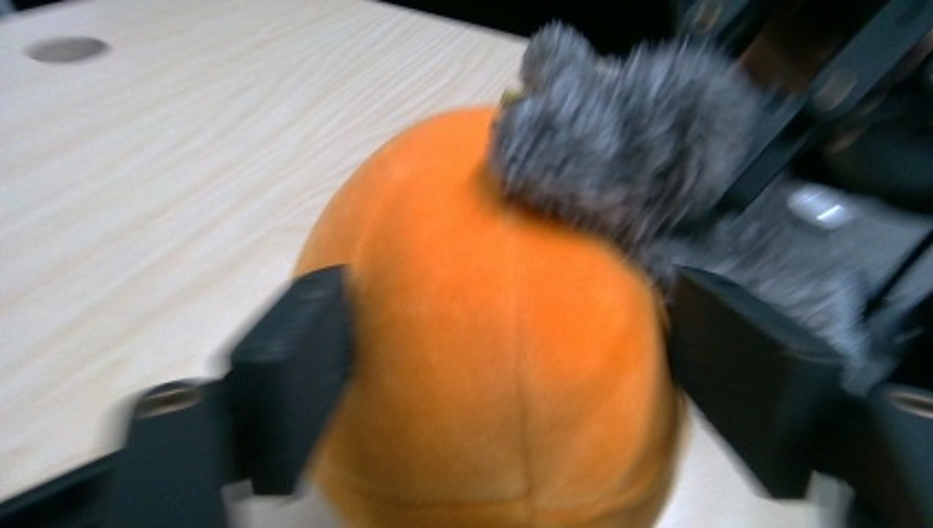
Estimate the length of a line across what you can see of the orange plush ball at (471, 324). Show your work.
Actual size: about 5.5 cm
Edge pixels: (355, 333), (658, 310)
Size in pixels = sqrt((658 - 355)^2 + (333 - 310)^2) = 304 px
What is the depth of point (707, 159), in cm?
9.4
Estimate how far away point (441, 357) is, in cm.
7.6
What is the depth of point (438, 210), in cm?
8.6
